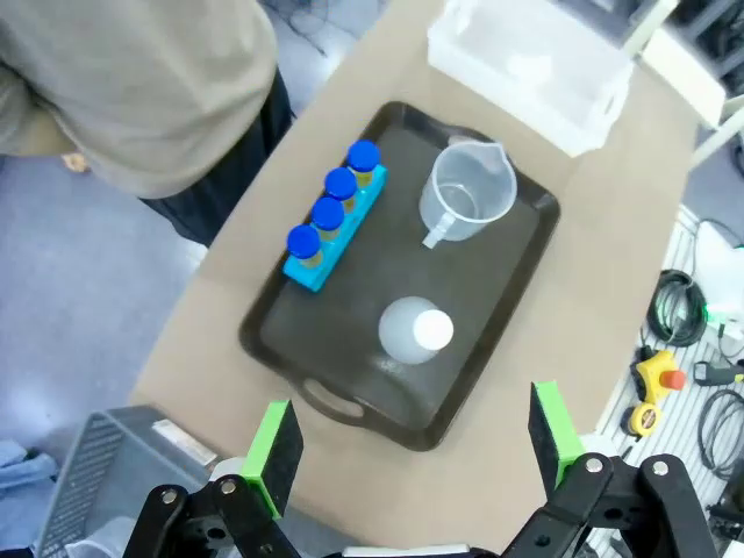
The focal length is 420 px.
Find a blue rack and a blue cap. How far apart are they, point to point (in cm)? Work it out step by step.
Blue rack: pixel (314, 278), depth ~ 47.8 cm
Blue cap: pixel (363, 157), depth ~ 43.5 cm
Difference across the image ~ 14.0 cm
Depth difference = 47.8 - 43.5 = 4.3 cm
Distance = sqrt(difference across the image**2 + depth difference**2) = sqrt(14.0**2 + 4.3**2) = 14.6 cm
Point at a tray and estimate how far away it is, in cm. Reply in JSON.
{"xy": [316, 337], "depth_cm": 52.6}
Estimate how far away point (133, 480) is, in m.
0.484
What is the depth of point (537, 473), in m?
0.532
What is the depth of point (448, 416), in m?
0.508
